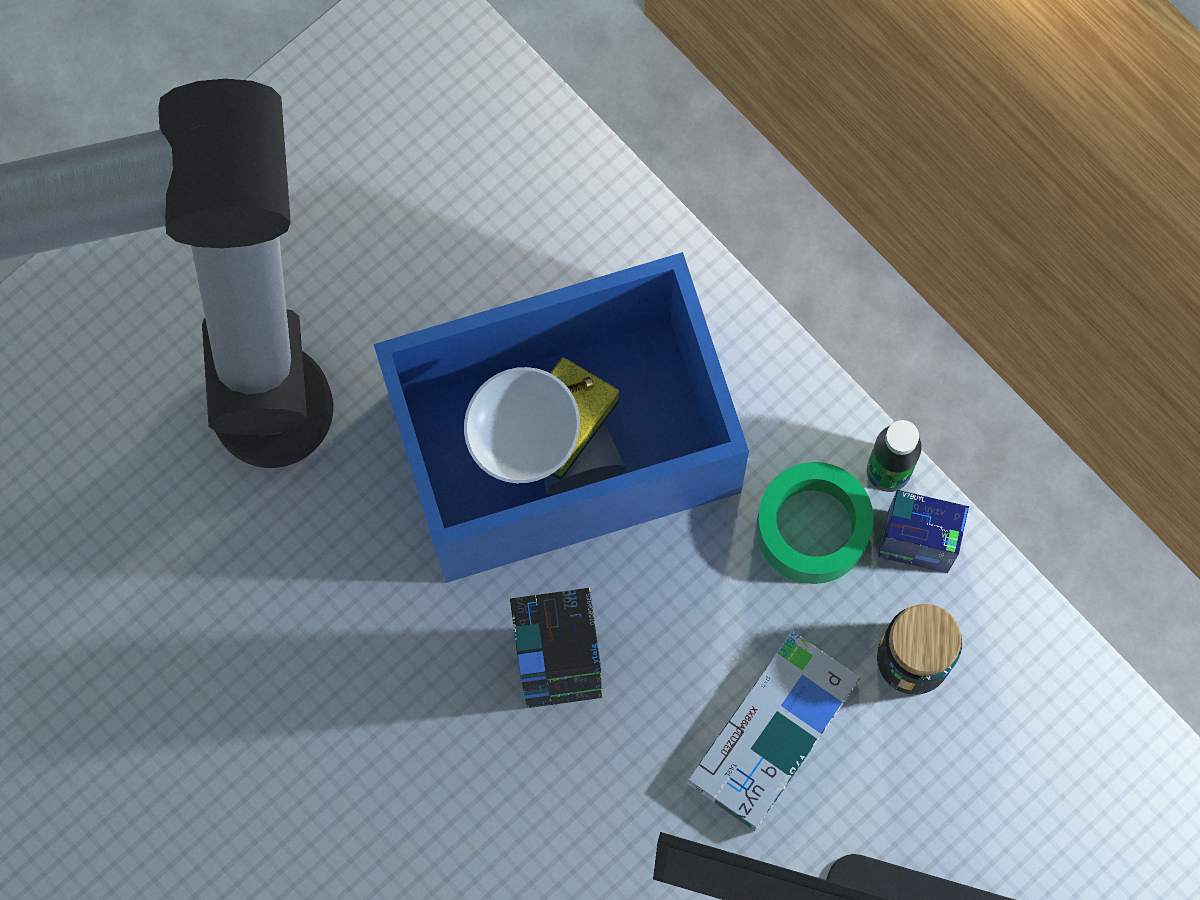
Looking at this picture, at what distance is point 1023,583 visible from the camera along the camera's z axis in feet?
8.614

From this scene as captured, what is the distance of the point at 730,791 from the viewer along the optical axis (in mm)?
2550

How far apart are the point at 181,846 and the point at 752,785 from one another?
1.780ft

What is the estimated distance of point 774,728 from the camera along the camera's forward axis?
2564 millimetres

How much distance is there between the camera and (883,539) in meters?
2.597

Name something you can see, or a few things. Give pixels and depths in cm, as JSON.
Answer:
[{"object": "box", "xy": [557, 647], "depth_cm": 241.7}]

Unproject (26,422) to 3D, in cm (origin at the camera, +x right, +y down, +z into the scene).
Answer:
(-56.4, -2.7, 267.3)

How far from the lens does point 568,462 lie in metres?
2.548

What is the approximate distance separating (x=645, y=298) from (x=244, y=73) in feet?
3.776

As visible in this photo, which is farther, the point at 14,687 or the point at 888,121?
the point at 888,121

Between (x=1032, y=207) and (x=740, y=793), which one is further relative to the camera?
(x=1032, y=207)

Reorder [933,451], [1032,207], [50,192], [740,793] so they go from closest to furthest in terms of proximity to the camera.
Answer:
[50,192] < [740,793] < [1032,207] < [933,451]

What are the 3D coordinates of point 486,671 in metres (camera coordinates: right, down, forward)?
(-0.109, 0.213, 2.609)

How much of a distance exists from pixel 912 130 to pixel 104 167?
130.9 centimetres

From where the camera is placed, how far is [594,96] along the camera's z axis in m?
3.550

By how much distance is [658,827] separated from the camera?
101.23 inches

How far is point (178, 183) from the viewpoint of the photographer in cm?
196.9

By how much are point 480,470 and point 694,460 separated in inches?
10.46
